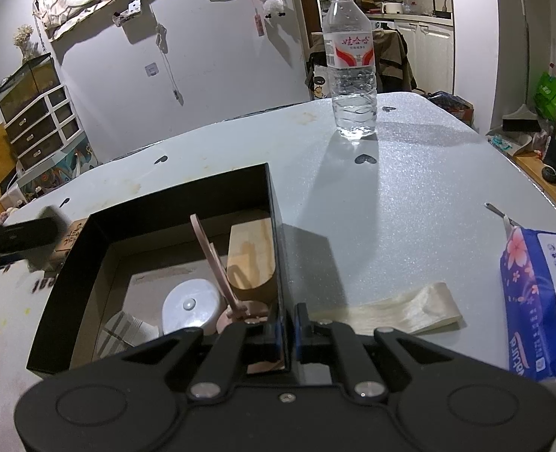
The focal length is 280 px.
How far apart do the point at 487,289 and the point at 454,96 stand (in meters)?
1.758

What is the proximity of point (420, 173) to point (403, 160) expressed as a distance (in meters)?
0.034

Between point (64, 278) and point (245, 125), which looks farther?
point (245, 125)

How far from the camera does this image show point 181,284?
219mm

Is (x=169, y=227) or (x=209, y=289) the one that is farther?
(x=169, y=227)

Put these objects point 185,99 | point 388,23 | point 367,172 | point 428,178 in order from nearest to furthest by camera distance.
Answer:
point 428,178, point 367,172, point 185,99, point 388,23

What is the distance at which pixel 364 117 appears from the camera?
0.361 meters

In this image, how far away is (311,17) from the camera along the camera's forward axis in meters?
1.026

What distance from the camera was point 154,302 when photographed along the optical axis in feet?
0.760

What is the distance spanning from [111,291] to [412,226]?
1.008ft

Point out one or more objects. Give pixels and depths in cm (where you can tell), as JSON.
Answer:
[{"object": "black box", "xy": [280, 243]}, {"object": "cream ribbon strip", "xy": [397, 310], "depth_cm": 17.8}, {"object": "wooden block", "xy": [252, 256], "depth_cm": 21.5}, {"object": "blue tissue pack", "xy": [543, 303]}, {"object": "white table", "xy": [397, 205], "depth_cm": 26.2}, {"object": "clear water bottle", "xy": [352, 66]}]

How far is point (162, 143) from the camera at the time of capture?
53.2cm

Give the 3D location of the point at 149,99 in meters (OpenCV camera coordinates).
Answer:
(-0.594, -0.588, 1.104)

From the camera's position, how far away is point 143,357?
0.222 feet

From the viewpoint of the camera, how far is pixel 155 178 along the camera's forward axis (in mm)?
422

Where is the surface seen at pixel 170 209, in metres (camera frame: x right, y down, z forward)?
(-0.103, -0.016, 0.254)

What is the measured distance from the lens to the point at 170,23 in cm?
88.8

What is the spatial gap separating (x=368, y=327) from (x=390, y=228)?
0.102 metres
